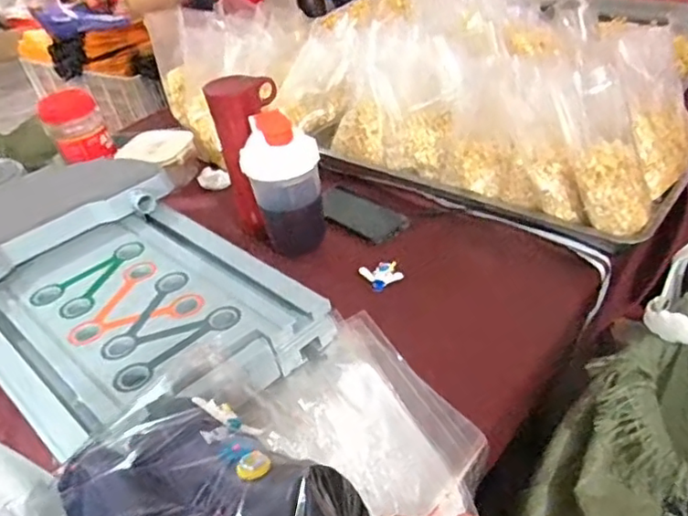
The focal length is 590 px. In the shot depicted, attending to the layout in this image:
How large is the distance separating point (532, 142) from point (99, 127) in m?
0.785

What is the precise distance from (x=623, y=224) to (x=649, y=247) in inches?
12.07

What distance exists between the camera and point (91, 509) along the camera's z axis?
1.441ft

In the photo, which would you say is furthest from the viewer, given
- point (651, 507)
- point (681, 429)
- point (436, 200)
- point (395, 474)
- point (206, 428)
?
point (436, 200)

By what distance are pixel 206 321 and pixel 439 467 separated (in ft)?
0.995

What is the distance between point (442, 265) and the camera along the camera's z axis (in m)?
0.747

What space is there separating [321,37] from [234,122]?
41.0 centimetres

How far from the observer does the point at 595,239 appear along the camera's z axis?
0.757 meters

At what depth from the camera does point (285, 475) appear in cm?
41.9

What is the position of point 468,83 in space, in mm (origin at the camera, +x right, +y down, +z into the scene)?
(186, -255, 885)

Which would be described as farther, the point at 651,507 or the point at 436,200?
the point at 436,200

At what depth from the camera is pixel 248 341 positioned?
63.5 centimetres

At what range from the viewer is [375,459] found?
0.551 meters

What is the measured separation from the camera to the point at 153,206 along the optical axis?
0.870 meters

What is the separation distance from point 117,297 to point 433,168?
486 mm

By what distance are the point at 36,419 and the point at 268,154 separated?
39.8cm

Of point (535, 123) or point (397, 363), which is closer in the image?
point (397, 363)

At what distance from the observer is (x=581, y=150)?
2.484 ft

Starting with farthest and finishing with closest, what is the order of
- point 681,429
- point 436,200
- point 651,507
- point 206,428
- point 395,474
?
1. point 436,200
2. point 681,429
3. point 651,507
4. point 395,474
5. point 206,428

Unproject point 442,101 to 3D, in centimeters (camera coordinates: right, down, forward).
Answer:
(15.4, -23.5, 91.7)

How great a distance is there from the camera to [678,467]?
0.603 meters

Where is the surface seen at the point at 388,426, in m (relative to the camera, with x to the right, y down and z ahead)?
(0.046, 0.172, 0.587)
